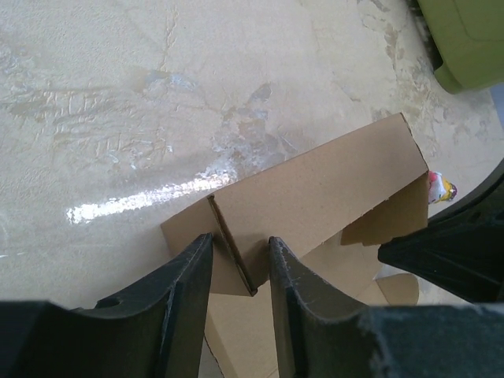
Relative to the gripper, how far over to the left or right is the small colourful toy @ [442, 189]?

Right by 22.2 cm.

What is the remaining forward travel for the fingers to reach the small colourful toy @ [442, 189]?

15.3 cm.

